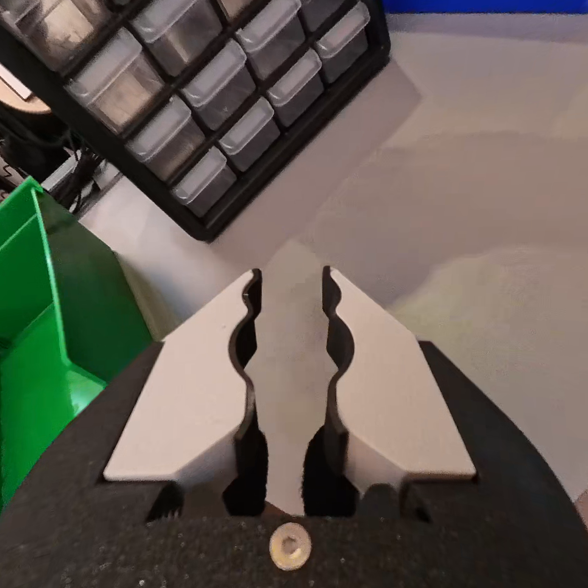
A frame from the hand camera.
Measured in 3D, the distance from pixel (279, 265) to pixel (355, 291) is 0.170 metres.
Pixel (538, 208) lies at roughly 0.208 metres from the camera.
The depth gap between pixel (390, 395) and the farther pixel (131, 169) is 0.184 metres.
